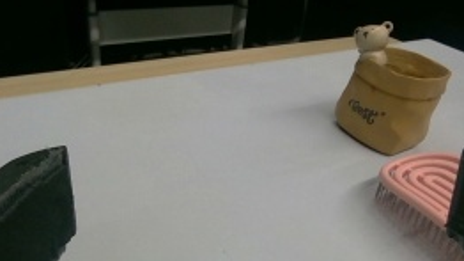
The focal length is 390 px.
depth reading for the tan pouch at 392,94 - 12.7 in.
the tan pouch at 392,94 measured width - 2.9 in.
